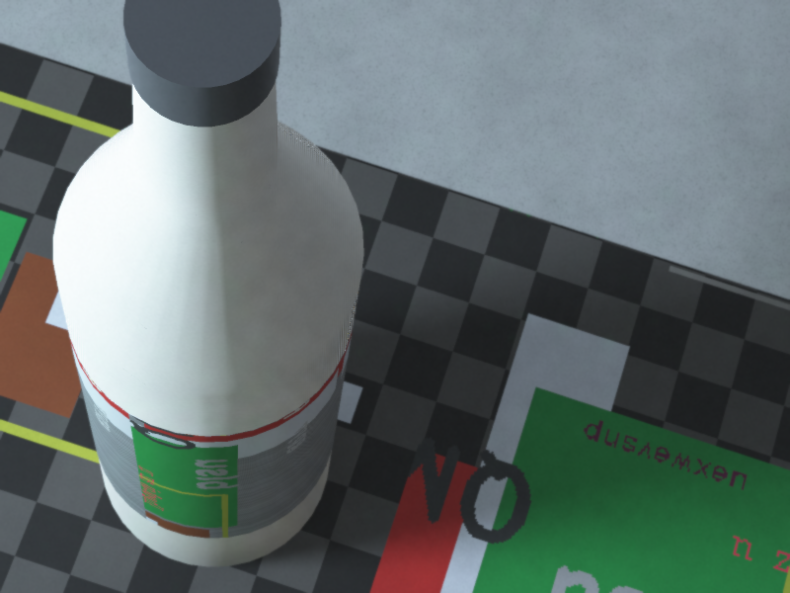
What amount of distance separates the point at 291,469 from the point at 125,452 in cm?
4.9

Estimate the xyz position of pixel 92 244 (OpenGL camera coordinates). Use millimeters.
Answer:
(-70, 12, -450)

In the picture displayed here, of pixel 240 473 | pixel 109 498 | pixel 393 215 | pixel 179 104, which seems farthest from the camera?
pixel 393 215

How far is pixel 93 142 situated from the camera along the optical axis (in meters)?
0.686

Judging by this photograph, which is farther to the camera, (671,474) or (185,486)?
(671,474)

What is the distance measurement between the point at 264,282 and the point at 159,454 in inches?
3.79

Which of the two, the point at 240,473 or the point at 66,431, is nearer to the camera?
the point at 240,473

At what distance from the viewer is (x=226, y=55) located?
0.366 m

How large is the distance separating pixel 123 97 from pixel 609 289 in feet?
0.610

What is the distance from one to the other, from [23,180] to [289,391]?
0.232 m

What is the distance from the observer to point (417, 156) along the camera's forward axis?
1.385m

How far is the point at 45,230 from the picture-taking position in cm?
67.3

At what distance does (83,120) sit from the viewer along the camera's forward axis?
68.9 cm

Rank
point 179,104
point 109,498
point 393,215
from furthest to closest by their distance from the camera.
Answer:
point 393,215 > point 109,498 > point 179,104

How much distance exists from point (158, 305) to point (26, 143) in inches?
10.18

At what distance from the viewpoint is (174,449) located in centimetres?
51.1

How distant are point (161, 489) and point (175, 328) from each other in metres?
0.119

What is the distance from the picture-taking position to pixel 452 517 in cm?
64.8

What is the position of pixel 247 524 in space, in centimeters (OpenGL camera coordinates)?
(-4.5, -6.9, -58.9)

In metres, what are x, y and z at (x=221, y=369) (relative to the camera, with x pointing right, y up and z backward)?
(-0.041, -0.017, -0.457)

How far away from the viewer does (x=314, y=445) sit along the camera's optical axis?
0.554 meters

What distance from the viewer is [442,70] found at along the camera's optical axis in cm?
141.1

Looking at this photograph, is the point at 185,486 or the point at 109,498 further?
the point at 109,498
